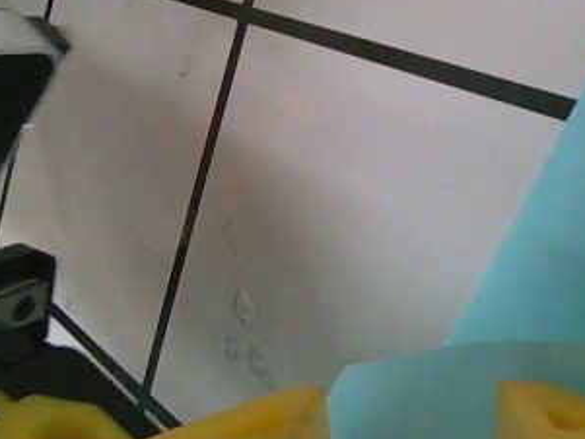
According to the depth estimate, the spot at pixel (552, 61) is 12.3 centimetres from the camera.
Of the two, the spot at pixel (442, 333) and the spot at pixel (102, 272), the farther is the spot at pixel (102, 272).
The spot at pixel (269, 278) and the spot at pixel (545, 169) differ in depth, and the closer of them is the spot at pixel (545, 169).
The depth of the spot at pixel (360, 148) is 15.4 centimetres.
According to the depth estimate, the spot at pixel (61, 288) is 24.0 centimetres from the camera.
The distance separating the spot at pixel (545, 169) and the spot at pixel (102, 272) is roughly 13.9 centimetres.
